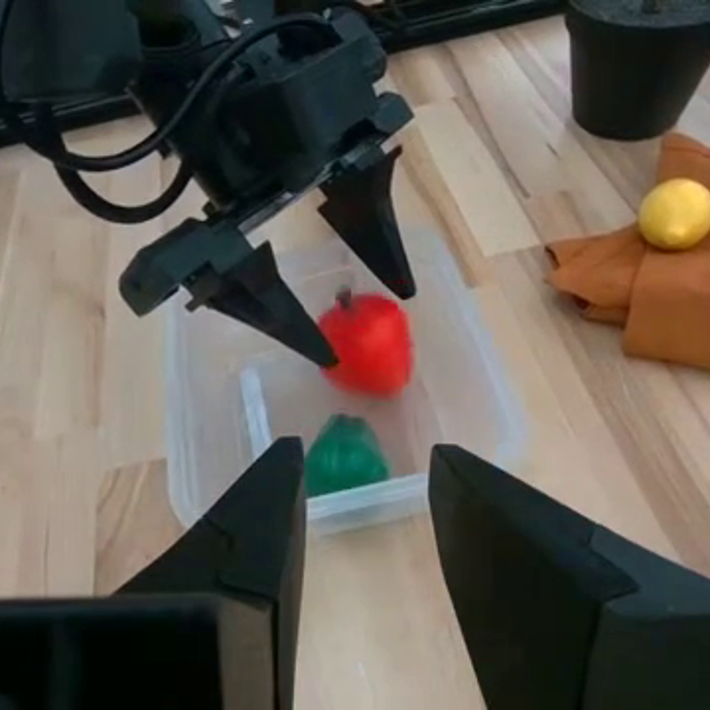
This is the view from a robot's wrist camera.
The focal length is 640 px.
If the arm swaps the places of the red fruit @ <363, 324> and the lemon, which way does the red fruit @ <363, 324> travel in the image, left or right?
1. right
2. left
1
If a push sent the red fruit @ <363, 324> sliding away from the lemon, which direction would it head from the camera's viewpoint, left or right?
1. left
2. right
1
